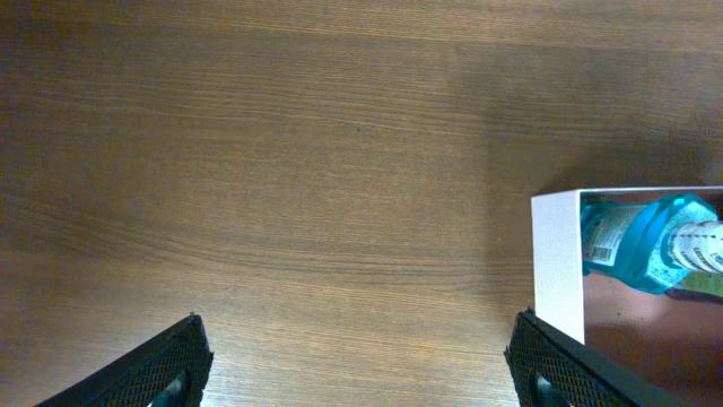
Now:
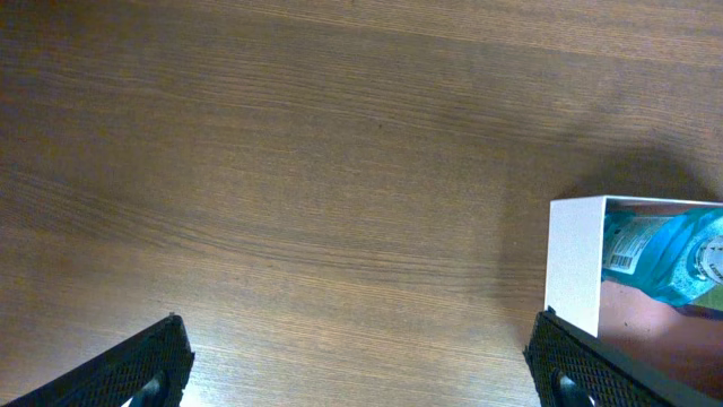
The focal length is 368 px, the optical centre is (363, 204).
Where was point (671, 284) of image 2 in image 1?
[648, 274]
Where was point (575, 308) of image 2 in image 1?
[559, 304]
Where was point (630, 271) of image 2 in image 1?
[611, 263]
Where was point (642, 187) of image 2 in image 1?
[623, 175]
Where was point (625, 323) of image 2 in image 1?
[617, 313]
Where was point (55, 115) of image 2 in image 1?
[41, 138]
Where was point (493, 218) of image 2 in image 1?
[475, 215]
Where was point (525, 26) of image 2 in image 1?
[497, 23]
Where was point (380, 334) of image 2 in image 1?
[369, 336]
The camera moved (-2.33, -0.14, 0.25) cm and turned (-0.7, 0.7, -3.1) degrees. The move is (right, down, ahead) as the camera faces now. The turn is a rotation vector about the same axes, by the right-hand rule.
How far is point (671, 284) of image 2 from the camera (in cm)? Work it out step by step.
Match in image 1: (648, 274)
Lens distortion: small
Without the rotation = (648, 274) rotated by (0.7, -0.7, 3.1) degrees = (636, 284)
Disparity in x = 636 - 671 = -35 px
Pixels from centre = 636 - 363 = 273 px
Depth = (focal length * move right - pixels from centre * move ahead) / disparity = (368 * (-2.33) - 273 * 0.25) / (-35) = (-857.44 - 68.25) / (-35) = -925.69 / (-35) = 26.4 cm
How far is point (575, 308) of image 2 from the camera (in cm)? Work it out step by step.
Match in image 1: (559, 304)
Lens distortion: small
Without the rotation = (559, 304) rotated by (0.7, -0.7, 3.1) degrees = (547, 309)
Disparity in x = 547 - 575 = -28 px
Pixels from centre = 547 - 363 = 184 px
Depth = (focal length * move right - pixels from centre * move ahead) / disparity = (368 * (-2.33) - 184 * 0.25) / (-28) = (-857.44 - 46) / (-28) = -903.44 / (-28) = 32.3 cm
